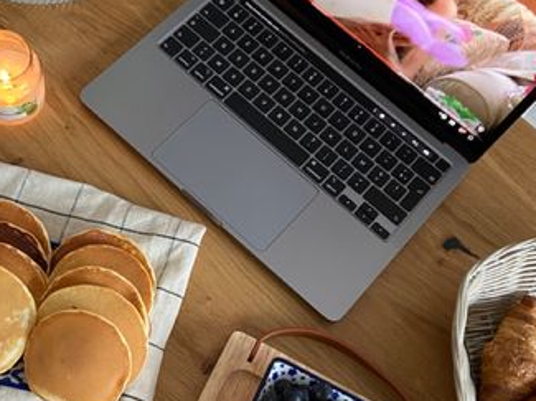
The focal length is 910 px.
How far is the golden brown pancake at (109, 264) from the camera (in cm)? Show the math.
Opposite edges: (55, 266), (154, 298)
Actual size ≈ 10.7 cm
Apparent size = sqrt((154 - 55)^2 + (298 - 266)^2) = 104 px
Distance = focal length * actual size / apparent size = 910 * 10.7 / 104 = 93.6 cm
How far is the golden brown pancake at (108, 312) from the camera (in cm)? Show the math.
Opposite edges: (47, 295), (143, 365)
Actual size ≈ 11.6 cm
Apparent size = sqrt((143 - 47)^2 + (365 - 295)^2) = 119 px
Distance = focal length * actual size / apparent size = 910 * 11.6 / 119 = 88.7 cm
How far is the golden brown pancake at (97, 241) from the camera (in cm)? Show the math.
Opposite edges: (53, 255), (152, 268)
Actual size ≈ 10.4 cm
Apparent size = sqrt((152 - 53)^2 + (268 - 255)^2) = 100 px
Distance = focal length * actual size / apparent size = 910 * 10.4 / 100 = 94.6 cm
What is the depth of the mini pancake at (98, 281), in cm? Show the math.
Opposite edges: (47, 290), (148, 315)
Actual size ≈ 10.4 cm
Apparent size = sqrt((148 - 47)^2 + (315 - 290)^2) = 104 px
Distance = focal length * actual size / apparent size = 910 * 10.4 / 104 = 91.0 cm
